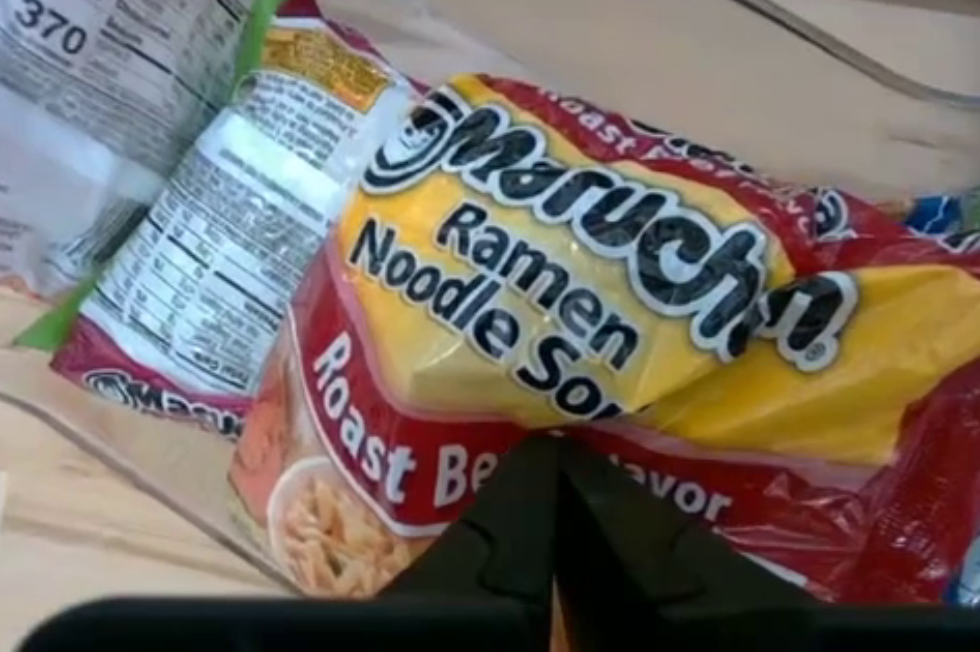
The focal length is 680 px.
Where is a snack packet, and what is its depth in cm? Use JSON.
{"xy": [175, 328], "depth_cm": 15.2}
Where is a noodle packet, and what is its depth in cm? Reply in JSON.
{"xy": [806, 357], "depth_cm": 10.7}
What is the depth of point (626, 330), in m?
0.104
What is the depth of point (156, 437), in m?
0.241
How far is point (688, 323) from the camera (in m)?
0.104
